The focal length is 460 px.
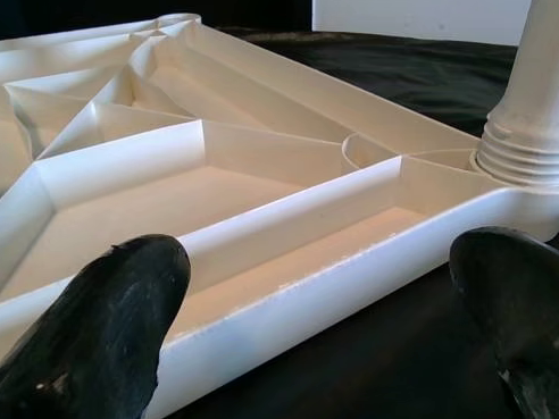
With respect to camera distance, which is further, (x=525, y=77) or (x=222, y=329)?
(x=525, y=77)

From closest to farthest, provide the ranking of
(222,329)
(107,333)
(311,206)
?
(107,333) < (222,329) < (311,206)

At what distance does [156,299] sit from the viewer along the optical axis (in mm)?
83

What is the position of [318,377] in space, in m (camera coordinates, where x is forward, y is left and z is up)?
(0.160, -0.014, -0.058)

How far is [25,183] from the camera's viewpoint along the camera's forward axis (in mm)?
210

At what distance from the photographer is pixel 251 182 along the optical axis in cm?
25.1

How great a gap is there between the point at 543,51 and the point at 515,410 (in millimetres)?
151

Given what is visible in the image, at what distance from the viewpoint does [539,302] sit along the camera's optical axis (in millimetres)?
71

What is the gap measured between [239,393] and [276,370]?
15 mm

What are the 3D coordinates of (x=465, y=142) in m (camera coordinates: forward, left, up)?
(0.226, -0.092, 0.033)

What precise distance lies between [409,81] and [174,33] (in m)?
0.24

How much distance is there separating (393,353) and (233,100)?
249 mm

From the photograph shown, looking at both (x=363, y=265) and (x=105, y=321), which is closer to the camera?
(x=105, y=321)

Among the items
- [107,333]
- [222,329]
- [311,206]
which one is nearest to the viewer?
[107,333]

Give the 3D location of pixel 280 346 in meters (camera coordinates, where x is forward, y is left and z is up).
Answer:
(0.164, 0.000, -0.049)

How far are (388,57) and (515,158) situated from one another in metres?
0.34

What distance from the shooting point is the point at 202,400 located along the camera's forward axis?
0.15 meters

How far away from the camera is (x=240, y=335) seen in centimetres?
14.7

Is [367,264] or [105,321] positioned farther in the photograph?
[367,264]

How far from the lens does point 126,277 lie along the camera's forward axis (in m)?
0.08

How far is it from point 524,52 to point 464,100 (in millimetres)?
203

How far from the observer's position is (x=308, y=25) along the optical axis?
2.522 ft

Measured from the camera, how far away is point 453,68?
46.0 centimetres
